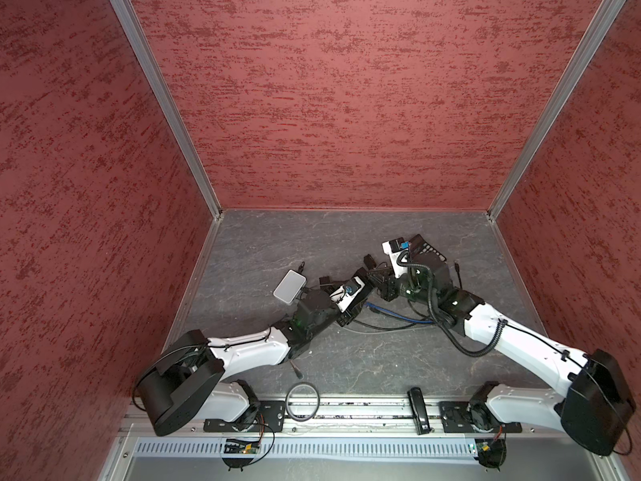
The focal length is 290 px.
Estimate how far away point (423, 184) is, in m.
1.168
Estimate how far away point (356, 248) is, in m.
1.118
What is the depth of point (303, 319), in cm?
63.5
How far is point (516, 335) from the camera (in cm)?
50.1
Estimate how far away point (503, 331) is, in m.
0.515
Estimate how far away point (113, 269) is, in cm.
71.0
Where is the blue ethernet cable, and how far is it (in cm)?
(386, 311), 94.7 cm
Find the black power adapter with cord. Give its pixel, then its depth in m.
(309, 290), 0.985 m
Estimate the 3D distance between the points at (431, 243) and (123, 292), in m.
0.997
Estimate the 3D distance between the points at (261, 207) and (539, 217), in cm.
107.2
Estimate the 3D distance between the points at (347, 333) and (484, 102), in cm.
84.4
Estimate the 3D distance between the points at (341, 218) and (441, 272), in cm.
67.6
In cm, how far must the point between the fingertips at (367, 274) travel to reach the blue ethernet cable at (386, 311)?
22.7
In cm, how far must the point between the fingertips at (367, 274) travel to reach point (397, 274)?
11.4
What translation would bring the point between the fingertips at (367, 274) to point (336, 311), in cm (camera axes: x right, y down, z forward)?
-8.2, 8.5, -6.0
